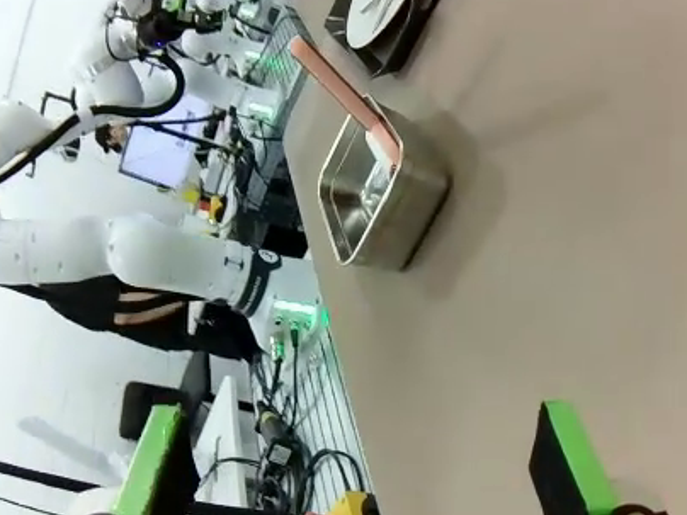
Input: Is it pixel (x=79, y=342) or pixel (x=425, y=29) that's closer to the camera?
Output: Pixel (x=425, y=29) is nearer the lens.
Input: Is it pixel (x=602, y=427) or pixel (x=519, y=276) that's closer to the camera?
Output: Pixel (x=602, y=427) is nearer the lens.
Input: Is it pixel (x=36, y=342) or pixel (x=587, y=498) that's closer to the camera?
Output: Pixel (x=587, y=498) is nearer the lens.
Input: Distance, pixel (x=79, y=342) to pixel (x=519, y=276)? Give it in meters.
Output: Best guess: 3.924 meters.
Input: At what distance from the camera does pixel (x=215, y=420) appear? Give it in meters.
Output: I'd estimate 1.495 meters.
